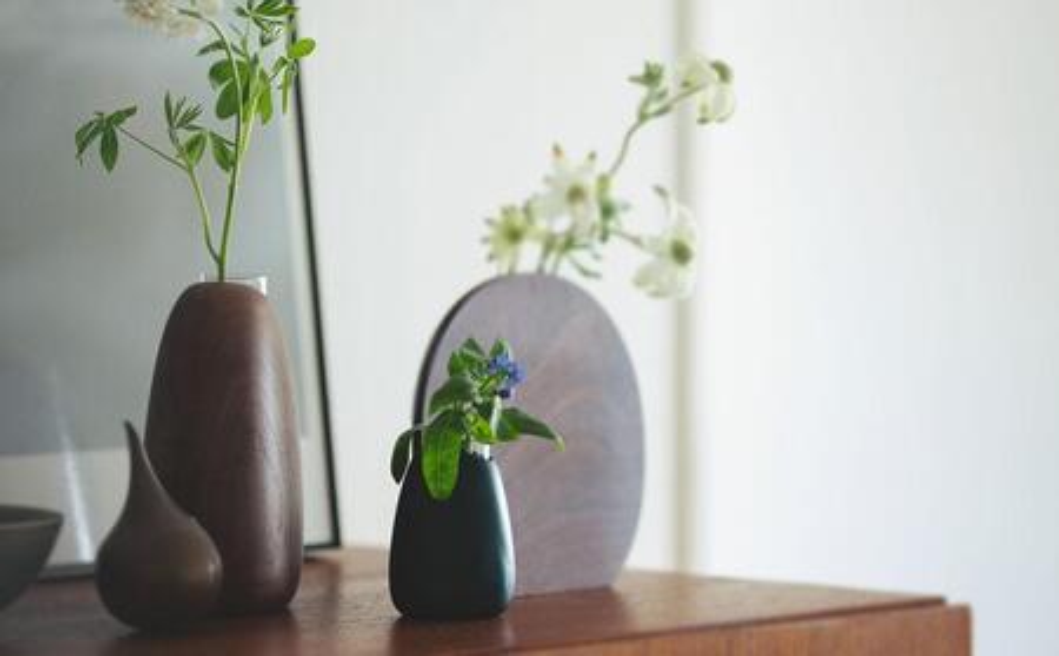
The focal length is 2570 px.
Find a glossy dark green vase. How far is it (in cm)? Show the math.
Pixel: (453, 546)
Edges: (443, 617), (467, 452)
Size in the image = √((467 - 443)² + (617 - 452)²) = 167 px
Real size ≈ 10.0 cm
Distance from the camera = focal length × real size / size in the image = 2570 × 10.0 / 167 = 153.9 cm
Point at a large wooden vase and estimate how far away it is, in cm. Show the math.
Pixel: (231, 438)
Edges: (203, 283), (262, 610)
Size in the image = √((262 - 203)² + (610 - 283)²) = 332 px
Real size ≈ 20.4 cm
Distance from the camera = focal length × real size / size in the image = 2570 × 20.4 / 332 = 157.9 cm
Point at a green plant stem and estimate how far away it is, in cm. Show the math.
Pixel: (238, 156)
Edges: (220, 27), (222, 280)
Size in the image = √((222 - 220)² + (280 - 27)²) = 253 px
Real size ≈ 16.1 cm
Distance from the camera = focal length × real size / size in the image = 2570 × 16.1 / 253 = 163.5 cm
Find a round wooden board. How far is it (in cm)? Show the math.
Pixel: (577, 407)
Edges: (523, 276), (596, 586)
Size in the image = √((596 - 523)² + (586 - 276)²) = 318 px
Real size ≈ 21.5 cm
Distance from the camera = focal length × real size / size in the image = 2570 × 21.5 / 318 = 173.8 cm
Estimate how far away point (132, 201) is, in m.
1.787
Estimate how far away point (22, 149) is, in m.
1.760
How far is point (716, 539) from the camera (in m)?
2.138
